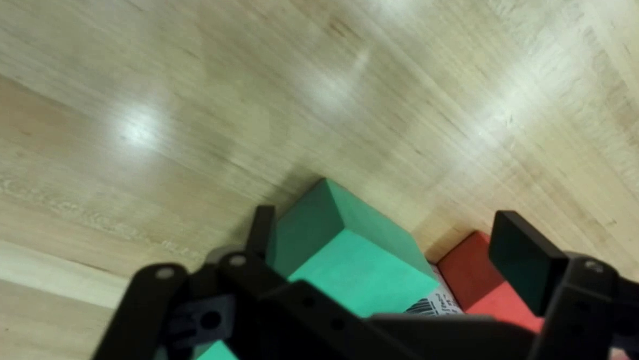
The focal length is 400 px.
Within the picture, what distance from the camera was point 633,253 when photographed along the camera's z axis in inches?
11.77

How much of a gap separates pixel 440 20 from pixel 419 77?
24mm

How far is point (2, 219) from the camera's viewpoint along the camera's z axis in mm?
172

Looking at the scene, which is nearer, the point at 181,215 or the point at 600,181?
the point at 181,215

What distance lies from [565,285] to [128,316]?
0.350ft

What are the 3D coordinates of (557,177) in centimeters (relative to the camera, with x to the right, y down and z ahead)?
(13.7, -0.1, 23.1)

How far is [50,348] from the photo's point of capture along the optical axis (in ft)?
0.752

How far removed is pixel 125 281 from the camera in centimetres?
21.0

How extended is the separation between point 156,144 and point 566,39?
0.185 meters

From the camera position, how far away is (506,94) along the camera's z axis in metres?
0.189

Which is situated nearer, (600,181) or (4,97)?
(4,97)

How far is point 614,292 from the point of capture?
0.352ft

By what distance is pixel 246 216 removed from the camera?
7.89 inches

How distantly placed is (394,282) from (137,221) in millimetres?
129

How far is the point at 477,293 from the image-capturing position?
22.4cm

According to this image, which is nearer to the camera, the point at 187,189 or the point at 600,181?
the point at 187,189

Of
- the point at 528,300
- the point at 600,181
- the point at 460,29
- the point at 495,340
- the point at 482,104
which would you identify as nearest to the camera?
the point at 495,340

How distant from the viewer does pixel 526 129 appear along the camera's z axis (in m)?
0.205

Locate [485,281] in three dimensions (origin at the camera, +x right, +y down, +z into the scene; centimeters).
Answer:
(9.3, 5.7, 22.4)

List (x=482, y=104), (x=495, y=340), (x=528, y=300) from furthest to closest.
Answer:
(x=482, y=104) > (x=528, y=300) > (x=495, y=340)

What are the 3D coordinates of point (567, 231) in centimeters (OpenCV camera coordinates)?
(16.4, 3.4, 26.6)

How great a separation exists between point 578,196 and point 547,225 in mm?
25
